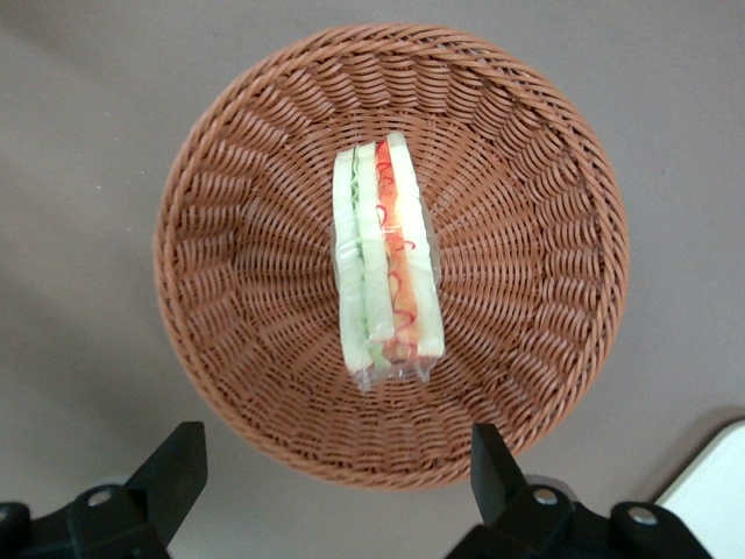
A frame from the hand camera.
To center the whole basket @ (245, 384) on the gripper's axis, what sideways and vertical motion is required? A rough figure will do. Left: 8 cm, down: 4 cm
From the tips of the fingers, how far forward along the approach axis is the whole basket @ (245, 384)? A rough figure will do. 15 cm
